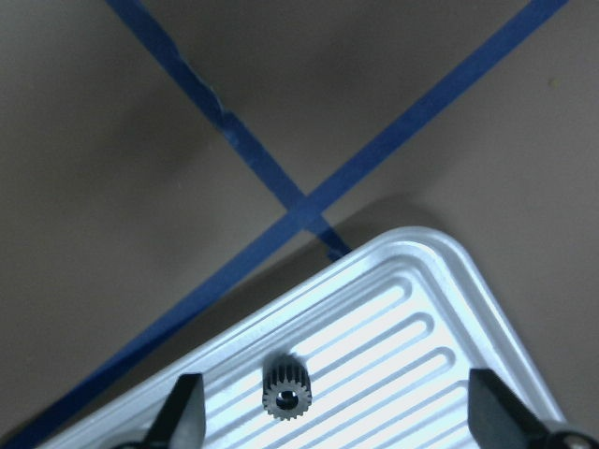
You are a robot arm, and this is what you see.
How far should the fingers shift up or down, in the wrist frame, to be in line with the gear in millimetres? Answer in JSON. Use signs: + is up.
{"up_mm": -20}
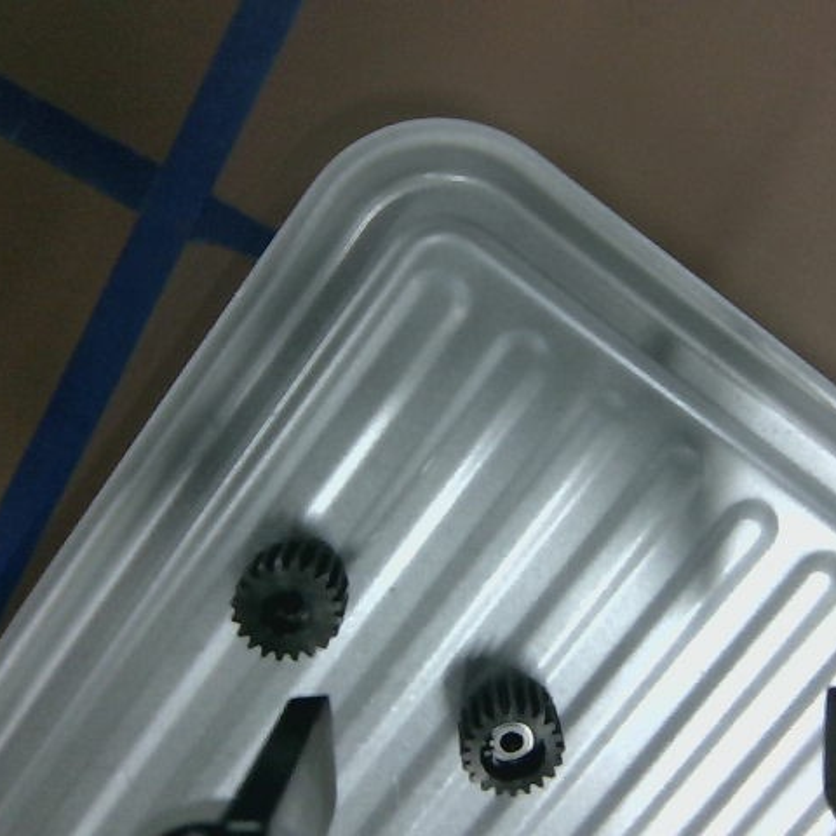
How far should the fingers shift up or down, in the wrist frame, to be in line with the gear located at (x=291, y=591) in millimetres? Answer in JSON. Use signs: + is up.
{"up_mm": 24}
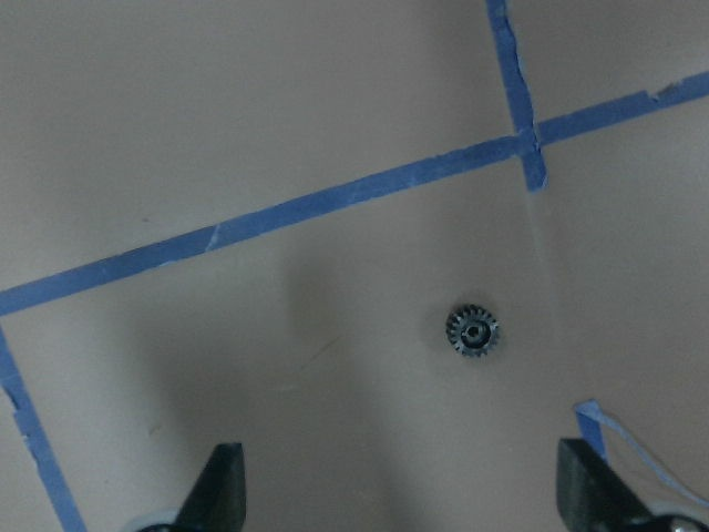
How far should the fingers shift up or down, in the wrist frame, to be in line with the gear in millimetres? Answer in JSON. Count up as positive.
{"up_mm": 24}
